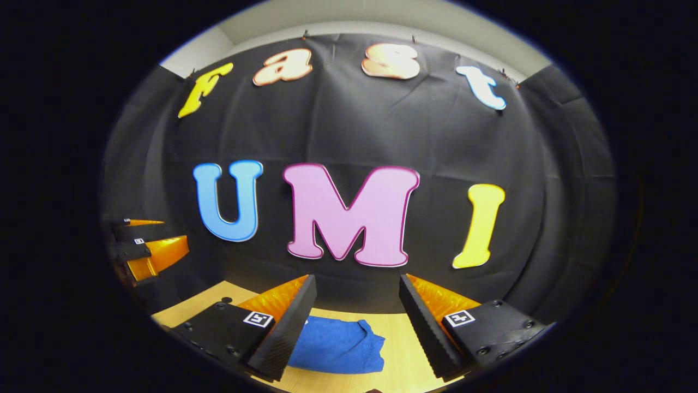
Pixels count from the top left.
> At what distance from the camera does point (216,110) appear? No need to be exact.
45 cm
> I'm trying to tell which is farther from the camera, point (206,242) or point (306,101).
point (206,242)
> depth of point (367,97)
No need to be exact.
43 cm
